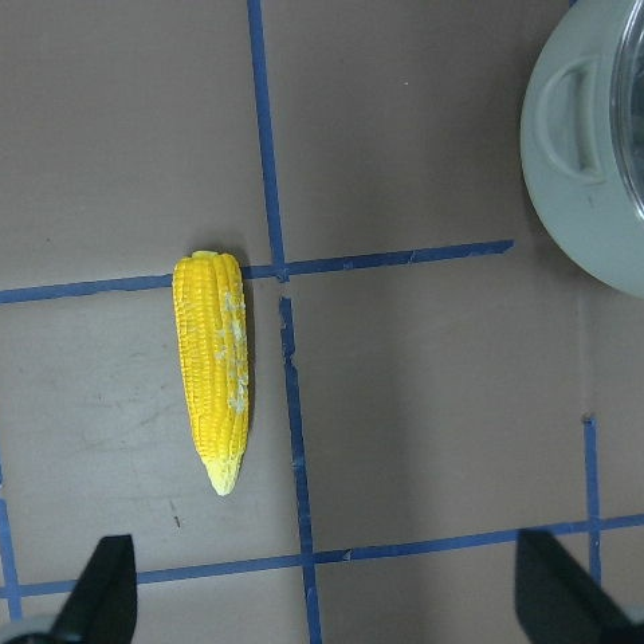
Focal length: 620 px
### Left or right: where is the corn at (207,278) relative to the jaws?
left

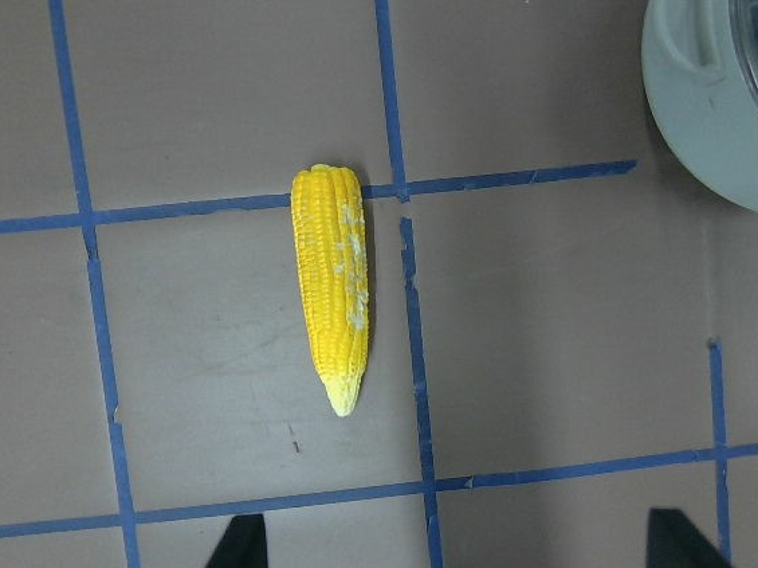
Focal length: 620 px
### Left or right: where is the corn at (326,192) relative to the jaws?
left

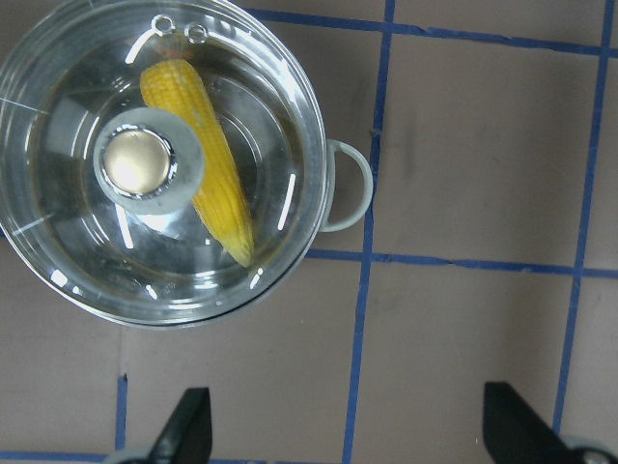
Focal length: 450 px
### Left or right: where is the corn relative to the jaws?
left

